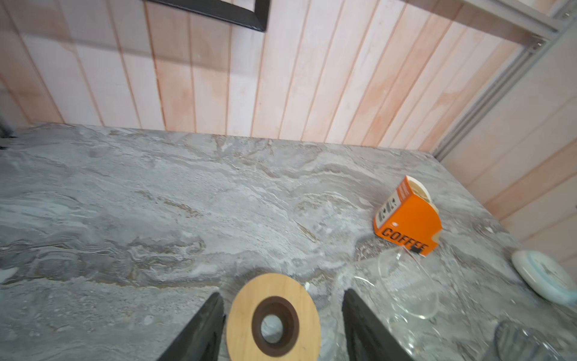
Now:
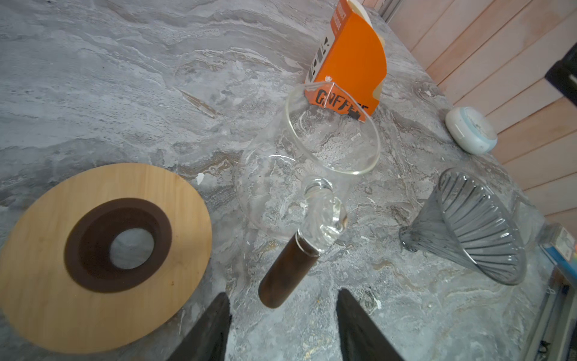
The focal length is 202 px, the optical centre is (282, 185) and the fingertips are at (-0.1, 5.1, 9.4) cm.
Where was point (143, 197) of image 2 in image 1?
[285, 297]
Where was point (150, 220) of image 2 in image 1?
[286, 313]
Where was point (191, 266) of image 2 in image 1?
[309, 352]
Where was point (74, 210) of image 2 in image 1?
[254, 299]
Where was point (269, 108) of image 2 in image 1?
[349, 237]
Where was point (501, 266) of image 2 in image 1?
out of view
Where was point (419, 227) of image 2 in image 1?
out of view
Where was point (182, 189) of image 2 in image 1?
[304, 296]
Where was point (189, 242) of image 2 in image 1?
[308, 335]
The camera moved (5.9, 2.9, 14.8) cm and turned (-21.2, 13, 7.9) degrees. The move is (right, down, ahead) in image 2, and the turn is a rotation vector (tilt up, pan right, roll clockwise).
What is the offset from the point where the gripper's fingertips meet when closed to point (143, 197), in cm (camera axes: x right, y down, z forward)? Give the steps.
Same point in image 1: (285, 297)
Lens distortion: small
Corrected for the turn = (285, 297) rotated by (21.2, -13, -7.9) degrees = (250, 215)
Disparity in x = 250 - 143 = 107 px
Pixels from centre = 250 - 282 = -32 px
Depth = (focal length * move right - pixels from centre * move ahead) / disparity = (202 * 5.9 - (-32) * 14.8) / 107 = (1191.8 - (-473.6)) / 107 = 1665.4 / 107 = 15.6 cm
Right of the camera = (x - centre x) * depth / focal length = (143 - 282) * 15.6 / 202 = -10.7 cm
Down from the camera = (y - centre y) * depth / focal length = (197 - 185) * 15.6 / 202 = 0.9 cm
From the fingertips = (right, down, depth) - fingertips = (-10.7, 0.9, 15.6) - (-0.1, 5.1, 9.4) = (-10.6, -4.2, 6.2) cm
Would the fingertips close on that exact spot? no
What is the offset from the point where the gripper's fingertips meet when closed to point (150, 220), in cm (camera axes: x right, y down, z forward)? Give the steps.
Same point in image 1: (286, 313)
Lens distortion: small
Corrected for the turn = (286, 313) rotated by (21.2, -13, -7.9) degrees = (253, 227)
Disparity in x = 253 - 150 = 103 px
Pixels from centre = 253 - 282 = -29 px
Depth = (focal length * move right - pixels from centre * move ahead) / disparity = (202 * 5.9 - (-29) * 14.8) / 103 = (1191.8 - (-429.2)) / 103 = 1621 / 103 = 15.7 cm
Right of the camera ≈ -10.2 cm
Down from the camera ≈ 2.5 cm
From the fingertips = (right, down, depth) - fingertips = (-10.2, 2.5, 15.7) - (-0.1, 5.1, 9.4) = (-10.1, -2.6, 6.3) cm
Would the fingertips close on that exact spot? no
